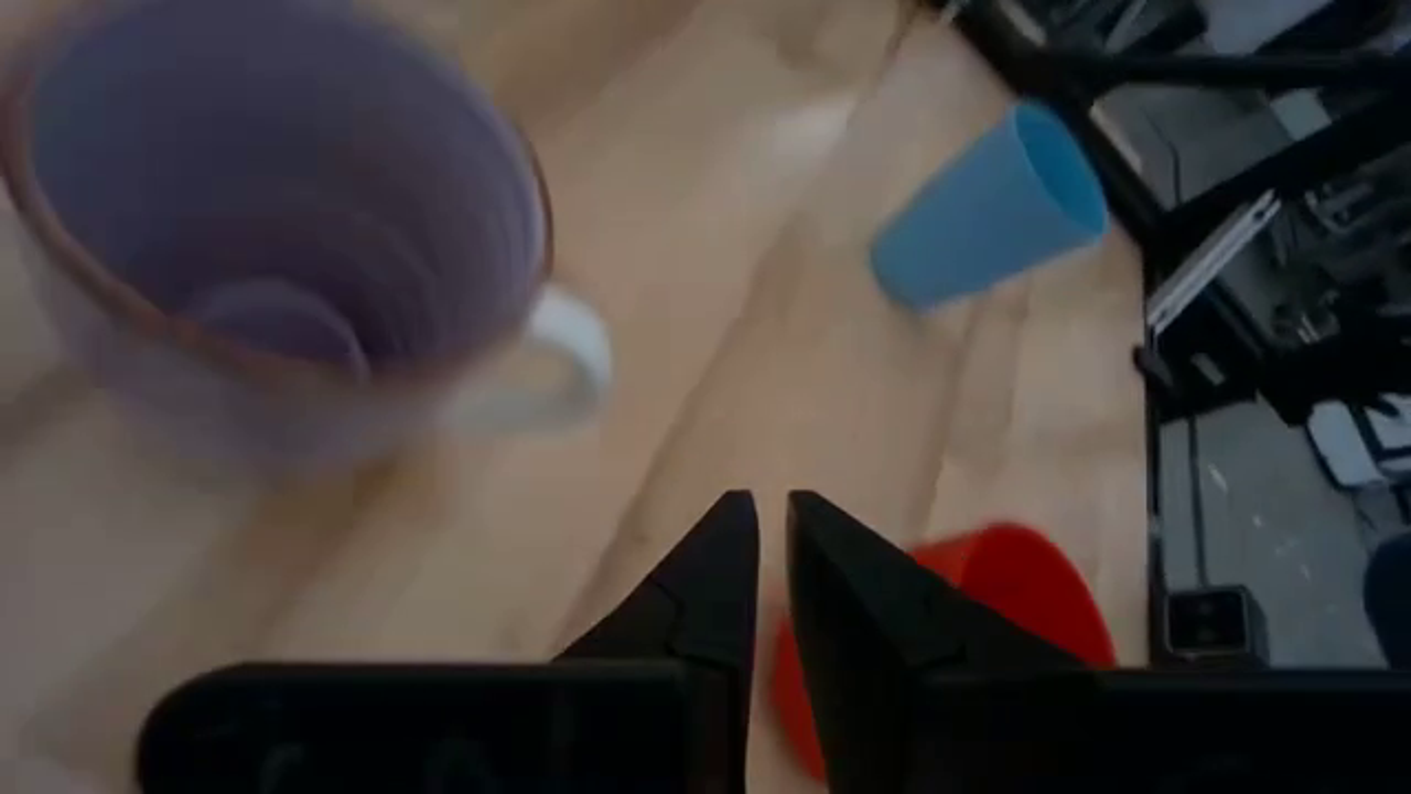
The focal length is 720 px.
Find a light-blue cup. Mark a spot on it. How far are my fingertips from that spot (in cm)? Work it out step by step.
Where the fingertips would meet: at (776, 528), depth ≈ 11.0 cm
Light-blue cup: at (1006, 210), depth ≈ 33.2 cm
Forward = object depth − fingertip depth = 33.2 − 11.0 = 22.2 cm
Right of the fingertips ≈ 12.8 cm
Down from the fingertips ≈ -10.9 cm
Straight-line distance = √(forward² + right² + down²) = √(22.2² + 12.8² + (-10.9)²) = 27.8 cm
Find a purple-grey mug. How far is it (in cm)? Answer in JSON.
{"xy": [345, 312], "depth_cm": 20.3}
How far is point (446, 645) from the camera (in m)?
0.202
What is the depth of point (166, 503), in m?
0.176
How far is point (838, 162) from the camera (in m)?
0.408
